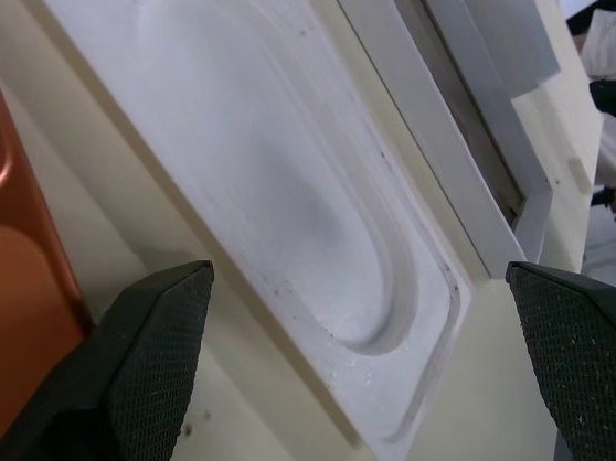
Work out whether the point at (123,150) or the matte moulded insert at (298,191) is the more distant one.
The matte moulded insert at (298,191)
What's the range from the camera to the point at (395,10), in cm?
19.4 cm
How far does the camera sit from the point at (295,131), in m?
0.152 m
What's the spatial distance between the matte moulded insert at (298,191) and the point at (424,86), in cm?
10.1 cm
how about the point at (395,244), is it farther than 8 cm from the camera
Yes
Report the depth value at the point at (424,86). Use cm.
20.6 cm
